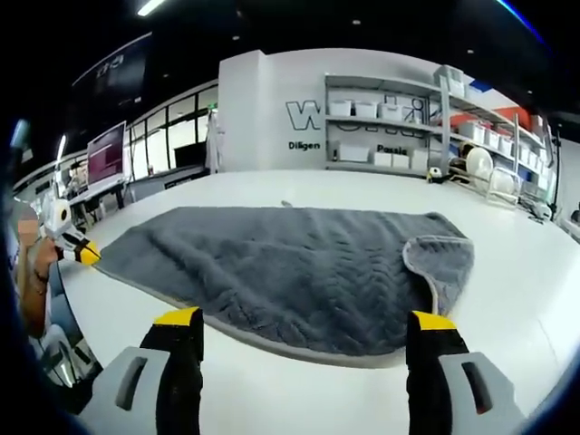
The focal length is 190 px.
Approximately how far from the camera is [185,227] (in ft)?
1.123

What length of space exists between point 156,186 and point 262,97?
1934mm

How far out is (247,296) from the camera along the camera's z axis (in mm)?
179

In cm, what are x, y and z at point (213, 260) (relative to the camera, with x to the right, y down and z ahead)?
(-11.8, 4.7, 23.8)

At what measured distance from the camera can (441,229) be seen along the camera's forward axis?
0.304 meters

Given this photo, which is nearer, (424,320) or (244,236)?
(424,320)

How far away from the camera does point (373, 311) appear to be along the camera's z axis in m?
0.155

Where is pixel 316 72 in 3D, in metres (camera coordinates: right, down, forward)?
(0.236, -2.253, 2.149)

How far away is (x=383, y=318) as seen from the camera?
0.146m

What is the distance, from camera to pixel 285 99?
93.51 inches

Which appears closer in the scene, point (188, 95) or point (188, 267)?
point (188, 267)

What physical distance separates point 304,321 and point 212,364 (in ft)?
0.289

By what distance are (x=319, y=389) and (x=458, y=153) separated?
3260 mm

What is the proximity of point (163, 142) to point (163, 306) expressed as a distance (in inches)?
196.56

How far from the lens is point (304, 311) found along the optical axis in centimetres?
16.2

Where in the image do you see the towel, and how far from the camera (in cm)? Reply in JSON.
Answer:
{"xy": [290, 272], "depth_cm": 21.6}

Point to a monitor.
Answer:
[105, 153]

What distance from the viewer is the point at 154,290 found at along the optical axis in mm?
172
